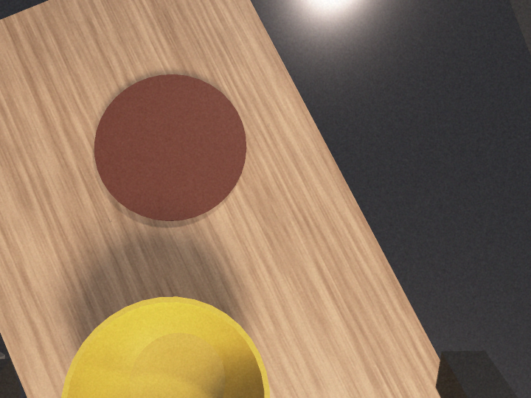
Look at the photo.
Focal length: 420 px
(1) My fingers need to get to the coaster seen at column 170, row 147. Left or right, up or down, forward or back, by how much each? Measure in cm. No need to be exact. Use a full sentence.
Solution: The hand-frame displacement from the fingertips to the coaster seen at column 170, row 147 is 5 cm to the left, 1 cm up and 19 cm forward.
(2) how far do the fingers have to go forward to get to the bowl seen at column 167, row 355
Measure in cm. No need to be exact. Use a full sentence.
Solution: Along the tool axis, the bowl seen at column 167, row 355 sits beyond the tool tip by 13 cm.
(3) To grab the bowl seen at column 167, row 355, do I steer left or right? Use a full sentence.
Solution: The bowl seen at column 167, row 355 lies to the gripper's left.
